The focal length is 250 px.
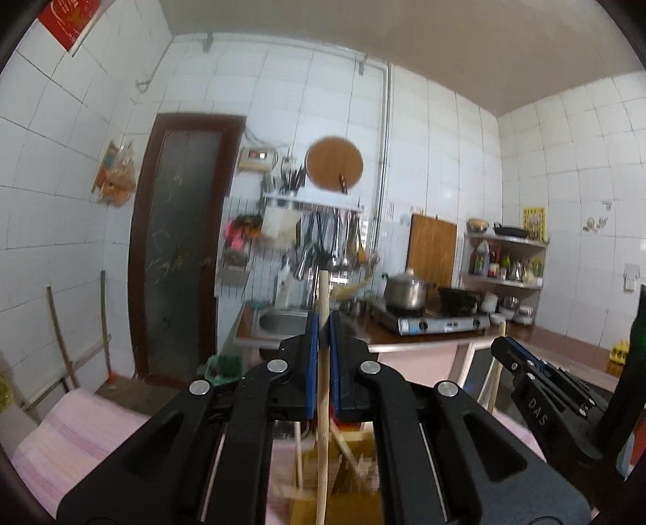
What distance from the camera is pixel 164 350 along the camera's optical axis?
135.3 cm

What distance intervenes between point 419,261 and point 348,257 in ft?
1.80

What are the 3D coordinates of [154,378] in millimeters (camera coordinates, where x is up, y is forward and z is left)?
(-867, 1325, 1209)

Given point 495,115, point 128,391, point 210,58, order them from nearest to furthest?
1. point 128,391
2. point 210,58
3. point 495,115

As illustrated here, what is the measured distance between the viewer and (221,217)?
1.38 metres

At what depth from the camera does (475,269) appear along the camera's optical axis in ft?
5.44

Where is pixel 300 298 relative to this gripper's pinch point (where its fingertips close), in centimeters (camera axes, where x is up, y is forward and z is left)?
(-20.7, 131.8, 13.1)

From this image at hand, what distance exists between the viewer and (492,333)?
4.046 feet

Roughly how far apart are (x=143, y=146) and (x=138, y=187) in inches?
11.26

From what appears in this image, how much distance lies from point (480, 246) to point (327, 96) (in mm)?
1568

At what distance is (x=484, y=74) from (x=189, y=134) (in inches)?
89.75

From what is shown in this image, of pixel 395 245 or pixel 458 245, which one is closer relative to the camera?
pixel 395 245

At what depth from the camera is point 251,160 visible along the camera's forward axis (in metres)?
1.35

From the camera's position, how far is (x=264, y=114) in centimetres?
137.4

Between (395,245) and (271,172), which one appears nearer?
(271,172)

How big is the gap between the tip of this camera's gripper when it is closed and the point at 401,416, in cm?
8.1

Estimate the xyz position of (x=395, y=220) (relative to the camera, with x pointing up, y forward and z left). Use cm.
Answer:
(24.3, 161.1, -48.7)

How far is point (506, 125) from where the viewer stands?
1.74 m

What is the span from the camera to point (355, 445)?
247mm

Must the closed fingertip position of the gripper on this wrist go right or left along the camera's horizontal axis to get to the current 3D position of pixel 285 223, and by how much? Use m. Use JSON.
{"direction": "left", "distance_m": 0.199}

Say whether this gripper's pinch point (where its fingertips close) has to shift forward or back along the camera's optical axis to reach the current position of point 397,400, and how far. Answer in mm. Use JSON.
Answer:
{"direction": "back", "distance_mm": 72}

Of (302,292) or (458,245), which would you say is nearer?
(302,292)

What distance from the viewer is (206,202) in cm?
135.4

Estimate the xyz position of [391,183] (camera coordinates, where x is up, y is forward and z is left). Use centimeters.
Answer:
(49.4, 158.9, -46.3)

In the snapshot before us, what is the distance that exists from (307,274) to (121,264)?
1.24m

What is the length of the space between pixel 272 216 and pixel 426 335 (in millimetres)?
1000

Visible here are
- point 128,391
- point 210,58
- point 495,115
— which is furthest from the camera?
point 495,115
